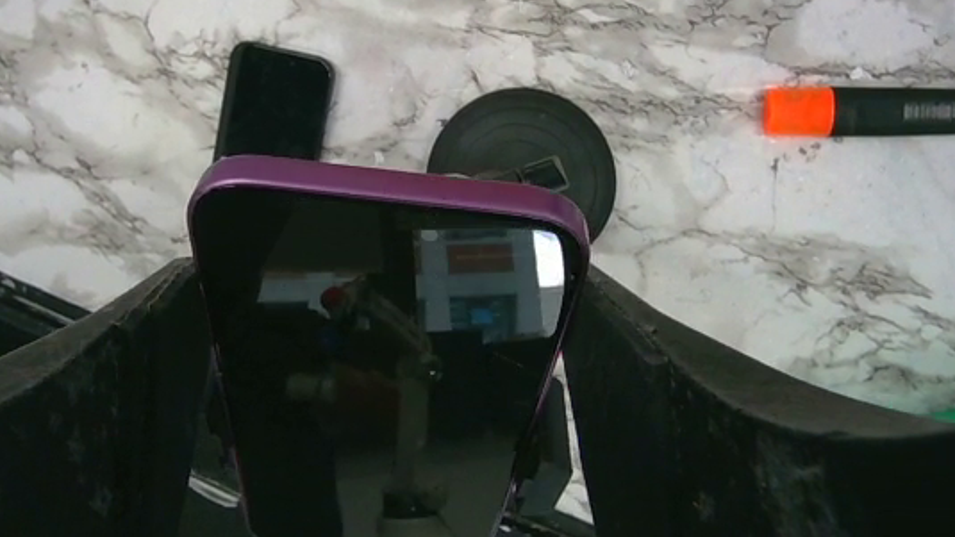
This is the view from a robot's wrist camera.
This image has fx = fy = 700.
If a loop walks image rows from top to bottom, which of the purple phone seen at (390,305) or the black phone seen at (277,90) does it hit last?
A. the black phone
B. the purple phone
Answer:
B.
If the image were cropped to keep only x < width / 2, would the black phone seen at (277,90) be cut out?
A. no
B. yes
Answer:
A.
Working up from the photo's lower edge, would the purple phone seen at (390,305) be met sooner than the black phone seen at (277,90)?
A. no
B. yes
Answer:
B.
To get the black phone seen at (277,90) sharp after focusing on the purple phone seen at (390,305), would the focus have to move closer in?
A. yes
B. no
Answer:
B.
